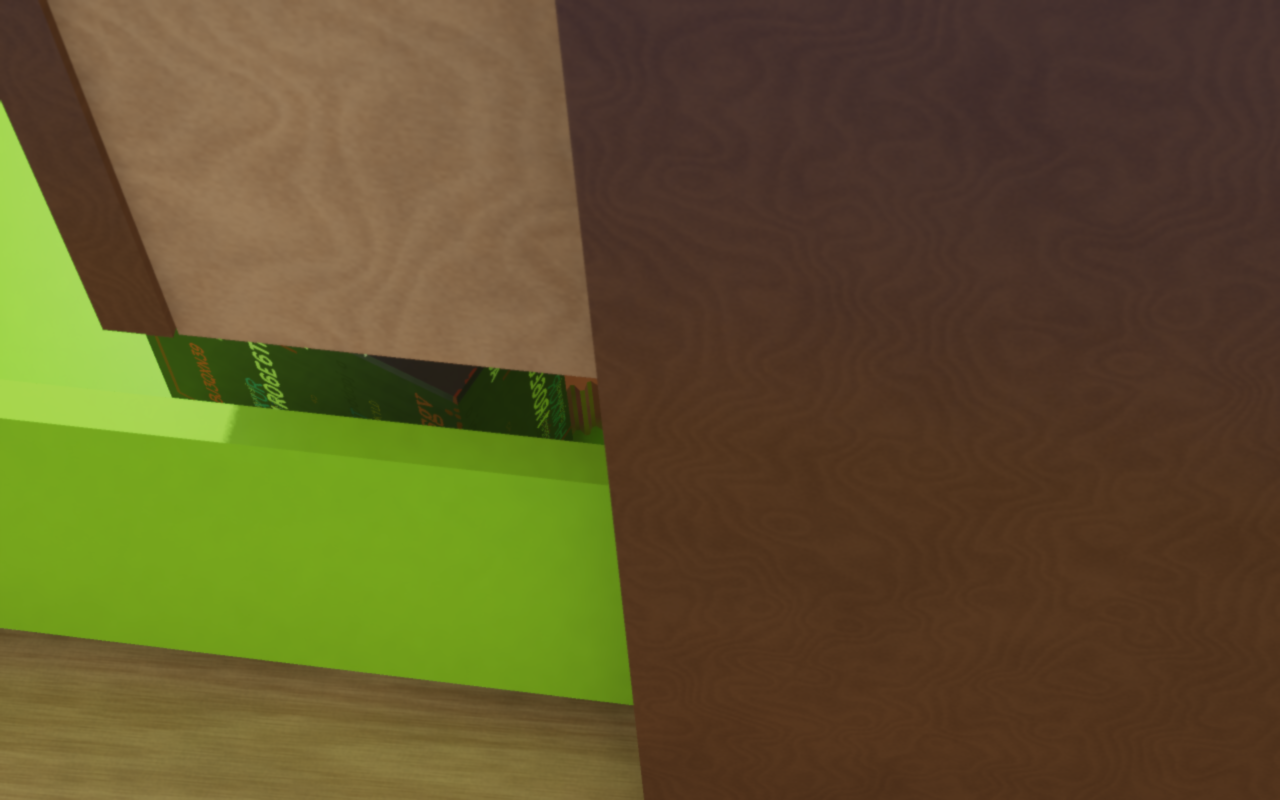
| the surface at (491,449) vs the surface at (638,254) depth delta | 10 centimetres |
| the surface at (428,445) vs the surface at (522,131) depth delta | 9 centimetres |
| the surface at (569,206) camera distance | 32 centimetres |
